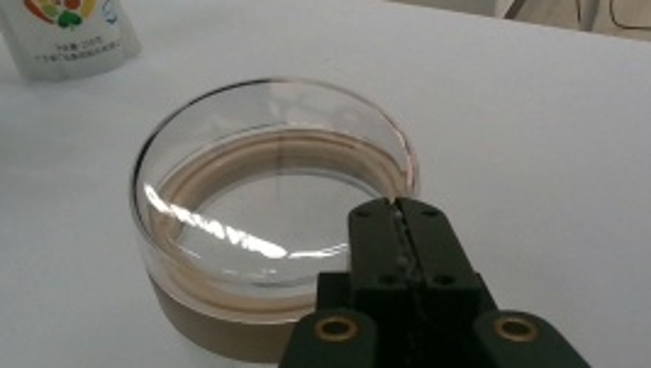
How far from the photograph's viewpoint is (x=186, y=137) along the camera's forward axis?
0.560ft

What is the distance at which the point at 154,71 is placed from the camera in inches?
16.95

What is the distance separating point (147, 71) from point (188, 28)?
0.273 ft

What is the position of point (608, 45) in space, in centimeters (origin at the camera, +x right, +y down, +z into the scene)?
(22.4, -11.0, 41.5)

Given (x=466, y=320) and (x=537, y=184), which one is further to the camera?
(x=537, y=184)

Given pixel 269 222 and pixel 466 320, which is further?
pixel 269 222

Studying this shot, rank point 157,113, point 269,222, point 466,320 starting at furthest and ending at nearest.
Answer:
point 157,113 > point 269,222 > point 466,320

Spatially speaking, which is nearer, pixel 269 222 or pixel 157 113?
pixel 269 222

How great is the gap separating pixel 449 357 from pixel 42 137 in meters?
0.360

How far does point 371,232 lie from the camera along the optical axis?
4.03 inches

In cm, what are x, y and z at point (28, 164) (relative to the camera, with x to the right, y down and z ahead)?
(-18.9, -1.2, 34.4)

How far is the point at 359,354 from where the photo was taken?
0.066 meters

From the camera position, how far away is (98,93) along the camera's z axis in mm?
408

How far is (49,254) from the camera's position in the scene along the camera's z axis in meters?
0.280

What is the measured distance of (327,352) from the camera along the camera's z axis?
0.066 metres

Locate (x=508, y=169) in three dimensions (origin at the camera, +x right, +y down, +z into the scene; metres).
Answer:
(0.106, -0.008, 0.304)

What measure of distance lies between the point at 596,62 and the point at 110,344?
0.375 m

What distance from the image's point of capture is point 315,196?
0.169 metres

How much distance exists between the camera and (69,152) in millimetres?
351

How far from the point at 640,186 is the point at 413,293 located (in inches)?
10.20

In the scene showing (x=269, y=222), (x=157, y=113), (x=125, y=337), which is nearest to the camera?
(x=269, y=222)

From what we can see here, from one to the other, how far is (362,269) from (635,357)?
17.8cm

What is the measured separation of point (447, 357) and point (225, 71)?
0.374m
